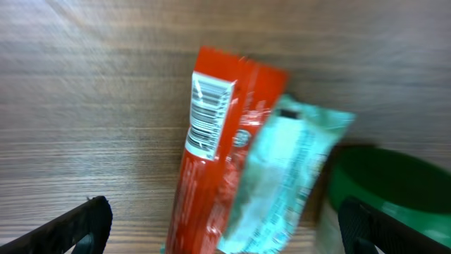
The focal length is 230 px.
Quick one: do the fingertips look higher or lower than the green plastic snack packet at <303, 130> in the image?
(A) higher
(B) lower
B

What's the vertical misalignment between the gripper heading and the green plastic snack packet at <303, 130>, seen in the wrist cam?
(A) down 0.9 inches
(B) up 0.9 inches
B

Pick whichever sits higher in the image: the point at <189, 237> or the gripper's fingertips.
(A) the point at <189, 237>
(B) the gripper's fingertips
B

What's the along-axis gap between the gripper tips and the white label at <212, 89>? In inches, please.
0.5 inches

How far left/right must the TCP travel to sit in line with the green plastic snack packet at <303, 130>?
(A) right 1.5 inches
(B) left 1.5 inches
A

